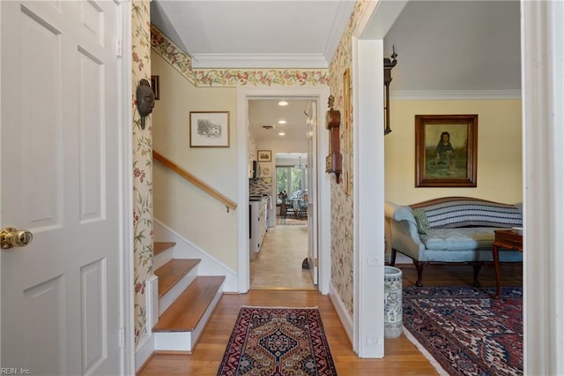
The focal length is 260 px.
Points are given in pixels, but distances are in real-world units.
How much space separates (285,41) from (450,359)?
2.75 metres

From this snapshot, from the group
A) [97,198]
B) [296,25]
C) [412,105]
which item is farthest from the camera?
[412,105]

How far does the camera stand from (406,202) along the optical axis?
378cm

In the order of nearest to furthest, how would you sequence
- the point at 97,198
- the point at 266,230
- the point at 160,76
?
1. the point at 97,198
2. the point at 160,76
3. the point at 266,230

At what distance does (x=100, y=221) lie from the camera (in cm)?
125

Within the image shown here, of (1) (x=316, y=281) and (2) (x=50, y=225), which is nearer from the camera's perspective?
(2) (x=50, y=225)

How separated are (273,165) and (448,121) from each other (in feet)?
15.8

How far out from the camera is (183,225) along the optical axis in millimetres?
2754

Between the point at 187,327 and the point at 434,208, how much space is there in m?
3.33

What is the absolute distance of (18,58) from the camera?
2.84 ft

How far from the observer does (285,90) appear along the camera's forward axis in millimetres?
2729

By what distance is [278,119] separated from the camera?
5406 millimetres

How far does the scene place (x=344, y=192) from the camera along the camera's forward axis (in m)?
2.09

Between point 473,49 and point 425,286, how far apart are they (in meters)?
2.49

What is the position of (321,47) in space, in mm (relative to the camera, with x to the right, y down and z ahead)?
(376, -1348, 2523)

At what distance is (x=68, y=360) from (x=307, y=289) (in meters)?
2.14

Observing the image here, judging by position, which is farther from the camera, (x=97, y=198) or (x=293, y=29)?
(x=293, y=29)

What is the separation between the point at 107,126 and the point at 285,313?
6.21 ft

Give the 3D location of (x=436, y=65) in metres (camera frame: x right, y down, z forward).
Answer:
(1.75, -1.38, 2.98)

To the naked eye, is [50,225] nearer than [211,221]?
Yes

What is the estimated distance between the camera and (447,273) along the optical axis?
333cm

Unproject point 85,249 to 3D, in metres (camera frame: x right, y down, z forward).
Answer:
(-0.86, 0.27, 1.14)

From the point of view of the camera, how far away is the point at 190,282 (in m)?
2.51
